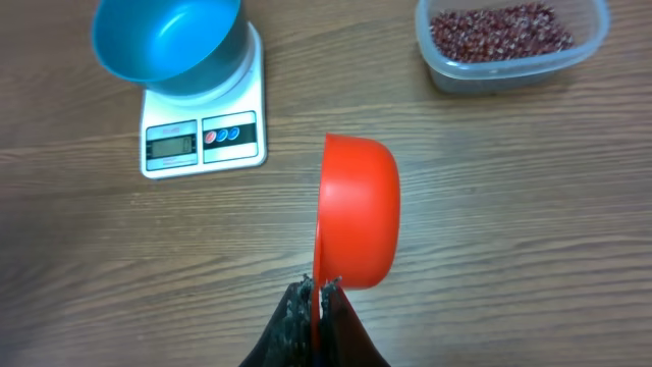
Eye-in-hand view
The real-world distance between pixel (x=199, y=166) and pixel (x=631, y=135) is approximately 0.459 metres.
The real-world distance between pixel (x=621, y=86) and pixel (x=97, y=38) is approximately 0.558 metres.
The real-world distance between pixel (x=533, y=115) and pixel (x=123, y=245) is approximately 0.486 metres.
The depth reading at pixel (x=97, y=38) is 0.349 metres.
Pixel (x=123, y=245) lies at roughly 0.389 metres from the camera.
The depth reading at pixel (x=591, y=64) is 0.357 metres.
